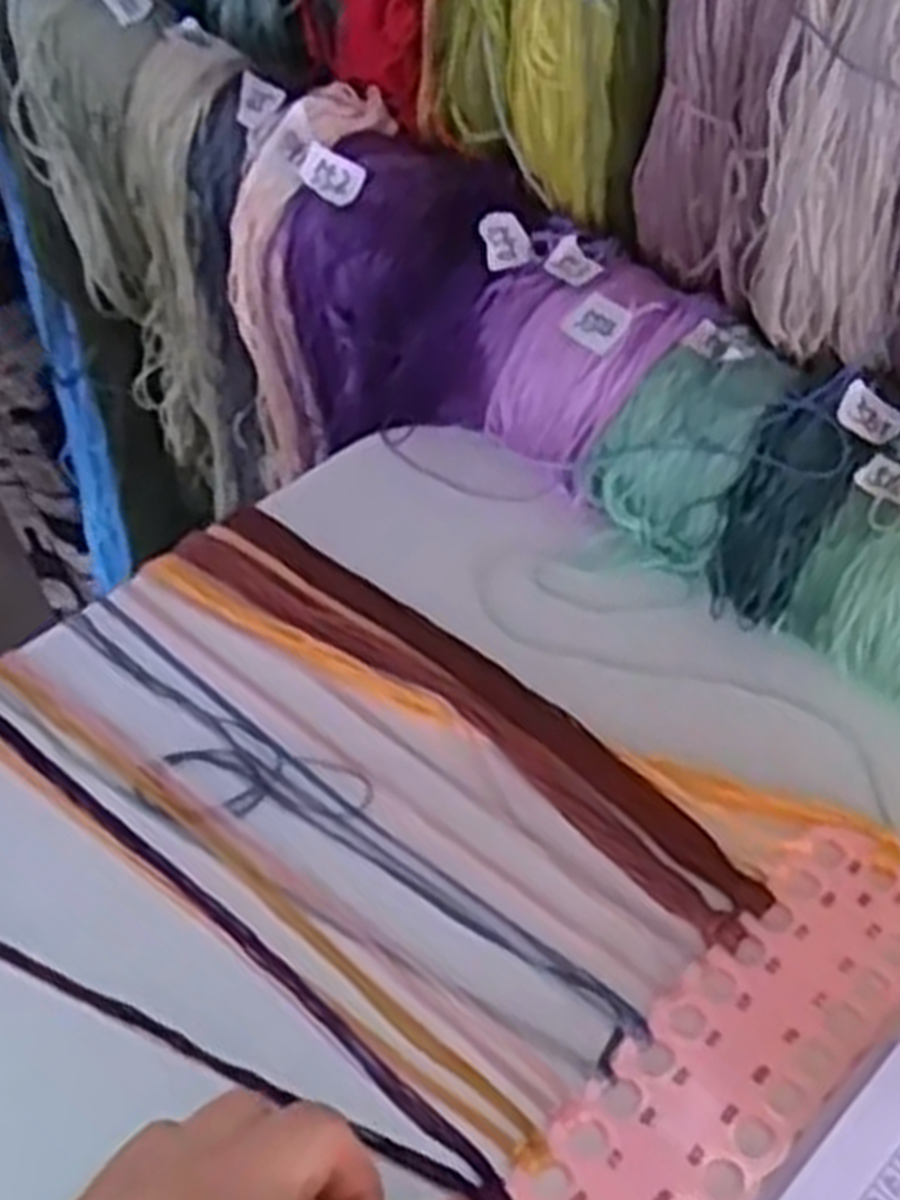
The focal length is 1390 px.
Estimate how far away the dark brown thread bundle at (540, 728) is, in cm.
50.5
